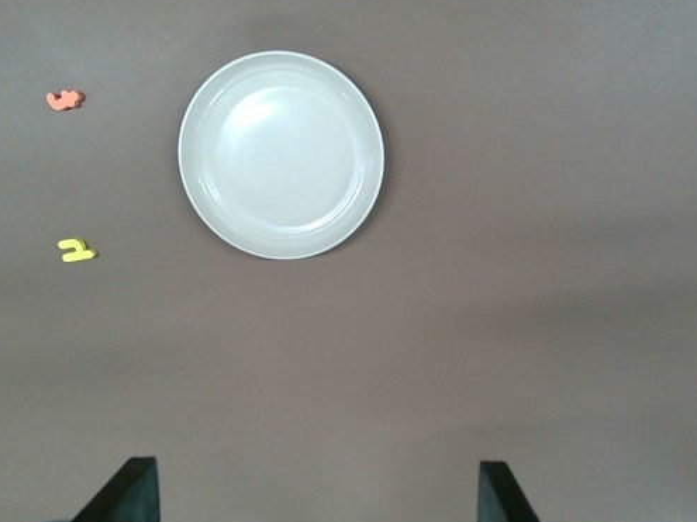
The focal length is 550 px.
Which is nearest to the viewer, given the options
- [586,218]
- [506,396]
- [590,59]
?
[590,59]

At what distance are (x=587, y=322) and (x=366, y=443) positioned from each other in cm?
28.6

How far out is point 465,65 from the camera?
1.737 feet

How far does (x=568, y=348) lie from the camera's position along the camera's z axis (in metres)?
0.597

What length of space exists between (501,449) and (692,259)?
29.7 cm

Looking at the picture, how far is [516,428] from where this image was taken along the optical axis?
623 millimetres

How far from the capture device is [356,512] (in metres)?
0.658

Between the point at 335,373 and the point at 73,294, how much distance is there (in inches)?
11.85

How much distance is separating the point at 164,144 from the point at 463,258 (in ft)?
1.083

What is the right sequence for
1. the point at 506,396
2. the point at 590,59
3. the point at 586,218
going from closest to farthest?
1. the point at 590,59
2. the point at 586,218
3. the point at 506,396

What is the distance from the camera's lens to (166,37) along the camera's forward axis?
0.531 meters

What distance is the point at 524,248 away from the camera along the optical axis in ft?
1.875

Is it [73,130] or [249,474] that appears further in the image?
[249,474]

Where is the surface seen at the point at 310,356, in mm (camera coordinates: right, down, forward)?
(-42, 107, 609)

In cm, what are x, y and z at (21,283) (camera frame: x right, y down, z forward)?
(-35.7, 2.5, 59.9)

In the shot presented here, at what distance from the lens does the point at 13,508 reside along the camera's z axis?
673mm

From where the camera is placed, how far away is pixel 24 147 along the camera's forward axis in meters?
0.561

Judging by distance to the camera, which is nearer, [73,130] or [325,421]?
[73,130]

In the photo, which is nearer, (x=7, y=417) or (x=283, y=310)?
(x=283, y=310)

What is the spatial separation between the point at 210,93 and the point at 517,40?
0.298 metres

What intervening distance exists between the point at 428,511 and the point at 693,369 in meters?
0.349

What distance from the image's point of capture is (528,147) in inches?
21.50

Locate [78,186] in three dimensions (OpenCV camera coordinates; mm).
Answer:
(-280, -77, 570)
